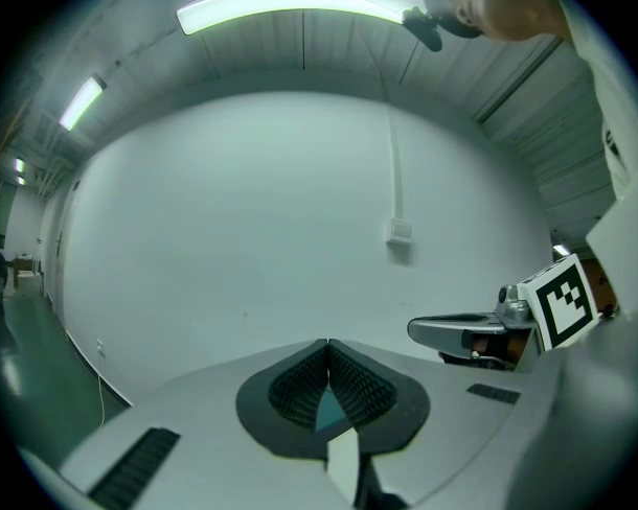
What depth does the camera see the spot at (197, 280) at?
approx. 53.5 centimetres
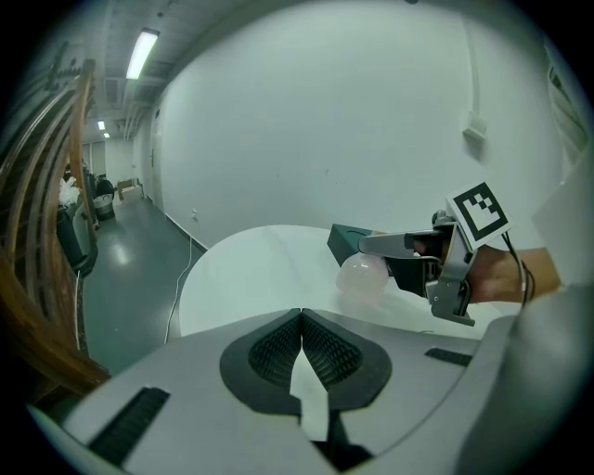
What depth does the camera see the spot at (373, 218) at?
approx. 52.5 centimetres
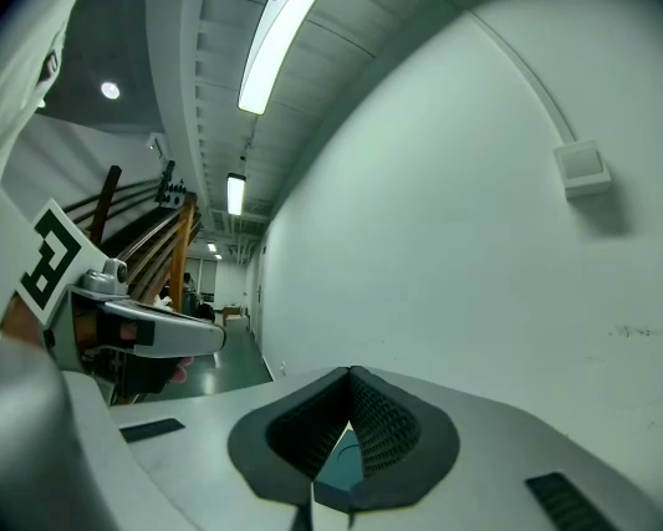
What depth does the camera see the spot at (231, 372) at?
approx. 218.5 centimetres
